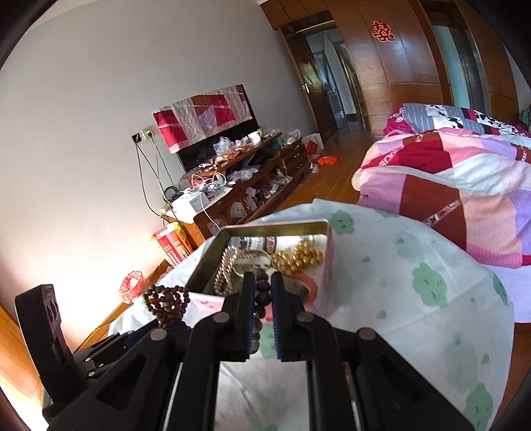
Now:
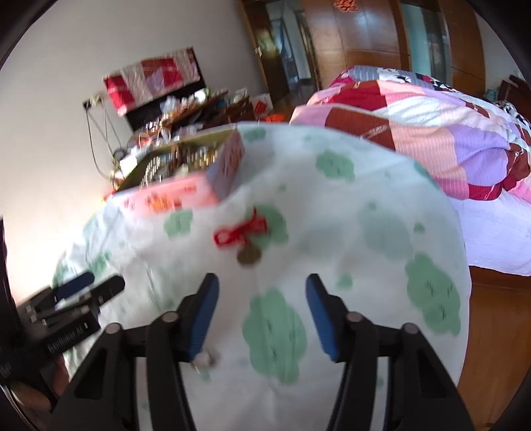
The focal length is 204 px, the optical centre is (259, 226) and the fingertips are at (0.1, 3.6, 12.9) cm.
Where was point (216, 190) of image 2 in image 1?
[317, 313]
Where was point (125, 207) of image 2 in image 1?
[202, 304]
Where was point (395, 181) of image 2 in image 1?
[478, 306]
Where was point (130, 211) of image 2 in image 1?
[206, 306]
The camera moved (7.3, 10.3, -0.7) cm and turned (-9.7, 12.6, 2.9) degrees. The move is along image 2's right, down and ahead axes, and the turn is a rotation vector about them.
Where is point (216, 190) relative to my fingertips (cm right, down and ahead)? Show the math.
Same point in image 1: (317, 313)
Lens distortion: too large to triangulate
Depth by eye ≈ 23.4 cm
Right of the camera = (x − centre x) × depth ÷ focal length = (216 − 259) × 23.4 ÷ 204 = -4.9 cm
Down from the camera = (y − centre y) × depth ÷ focal length = (190 − 226) × 23.4 ÷ 204 = -4.1 cm
Offset = (right, down, depth) − fingertips = (-4.9, -4.1, 23.4) − (0.1, 3.6, 12.9) = (-5.0, -7.7, 10.5) cm
Between the fingers? no
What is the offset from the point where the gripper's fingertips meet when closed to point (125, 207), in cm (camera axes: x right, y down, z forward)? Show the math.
Same point in image 1: (202, 304)
Lens distortion: too large to triangulate
Depth by eye ≈ 27.0 cm
Right of the camera ≈ -20.9 cm
Down from the camera ≈ -3.0 cm
Offset = (right, down, depth) − fingertips = (-20.9, -3.0, 27.0) − (0.1, 3.6, 12.9) = (-21.0, -6.6, 14.1) cm
Between the fingers? no
